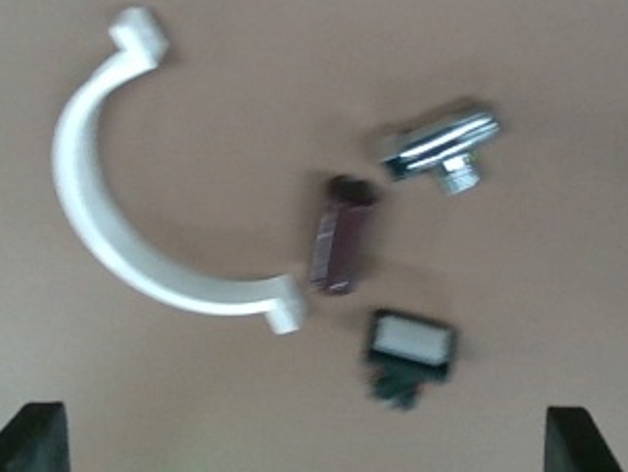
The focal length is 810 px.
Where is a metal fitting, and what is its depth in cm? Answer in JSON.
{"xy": [441, 145], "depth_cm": 40.1}
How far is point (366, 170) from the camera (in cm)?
43.5
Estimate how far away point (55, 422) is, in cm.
14.6
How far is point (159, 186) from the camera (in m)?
0.462
